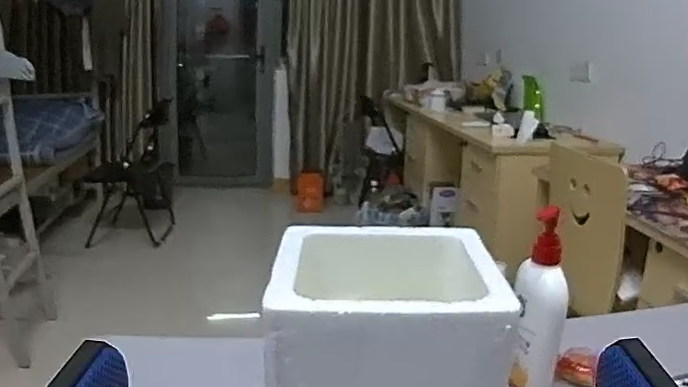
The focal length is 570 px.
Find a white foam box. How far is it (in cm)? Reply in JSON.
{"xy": [389, 328], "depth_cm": 36.5}
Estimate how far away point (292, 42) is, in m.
3.727
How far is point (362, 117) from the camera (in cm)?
351.6
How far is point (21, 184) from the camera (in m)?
1.843
